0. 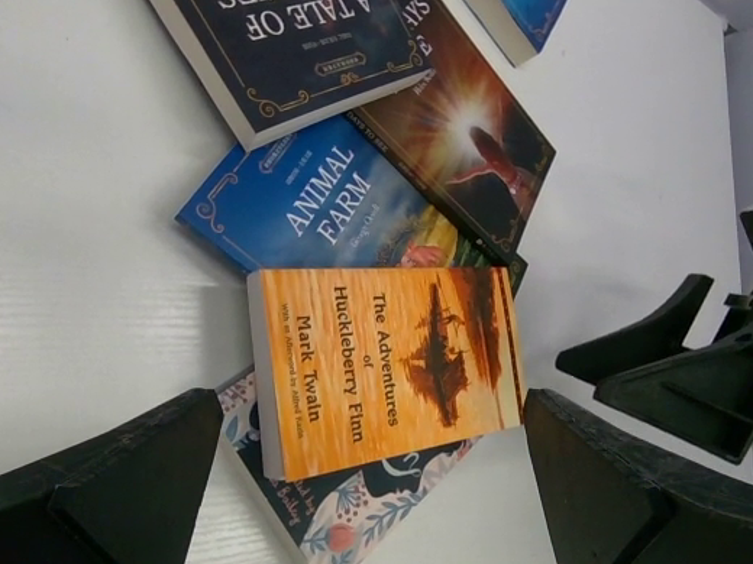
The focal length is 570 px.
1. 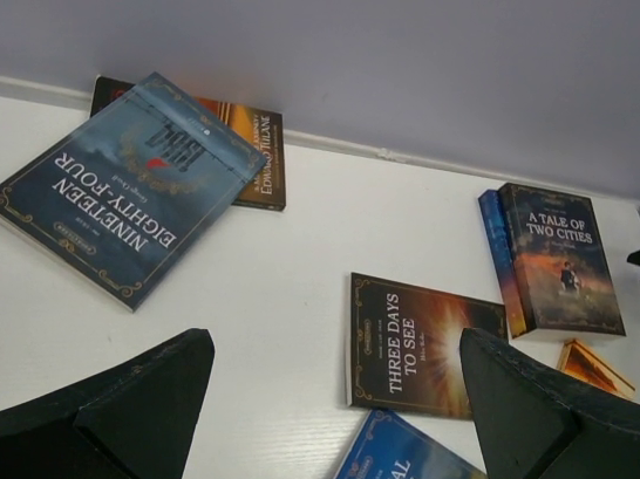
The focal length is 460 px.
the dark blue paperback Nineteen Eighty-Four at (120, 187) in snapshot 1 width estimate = 14.6 centimetres
